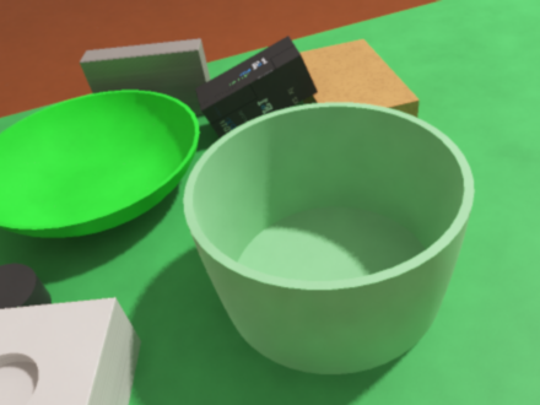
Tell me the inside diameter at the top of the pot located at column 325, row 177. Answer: 146 mm
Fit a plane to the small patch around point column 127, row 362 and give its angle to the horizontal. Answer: 90°
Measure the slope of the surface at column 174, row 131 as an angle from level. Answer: 45°
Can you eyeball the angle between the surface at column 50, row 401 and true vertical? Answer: 90°
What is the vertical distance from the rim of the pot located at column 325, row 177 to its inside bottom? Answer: 83 mm
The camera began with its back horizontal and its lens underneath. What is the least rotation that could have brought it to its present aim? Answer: 49°
